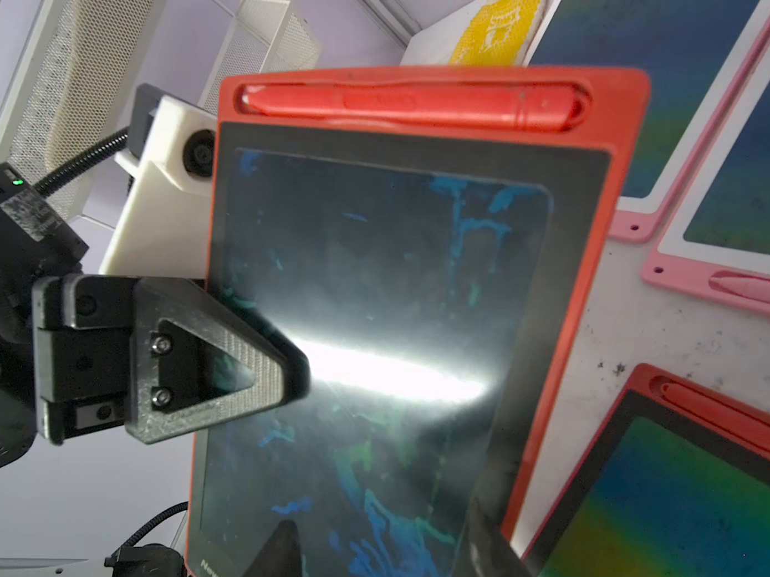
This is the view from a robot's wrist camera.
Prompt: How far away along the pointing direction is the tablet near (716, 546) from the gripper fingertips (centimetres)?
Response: 4.2 centimetres.

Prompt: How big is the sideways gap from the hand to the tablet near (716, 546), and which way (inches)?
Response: Right 5.6 inches.

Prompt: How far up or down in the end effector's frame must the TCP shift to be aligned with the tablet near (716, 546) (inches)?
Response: Down 2.4 inches.

